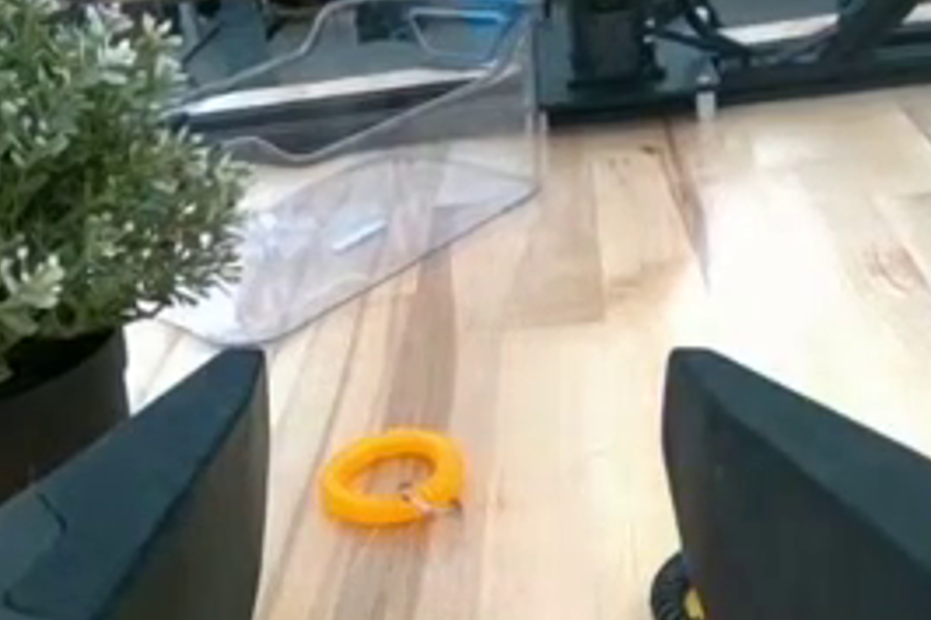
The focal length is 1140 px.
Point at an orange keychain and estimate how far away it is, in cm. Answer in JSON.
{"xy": [365, 509], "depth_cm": 41.5}
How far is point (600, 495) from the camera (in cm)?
40.8
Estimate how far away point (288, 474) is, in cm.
45.2
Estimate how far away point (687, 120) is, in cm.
73.8
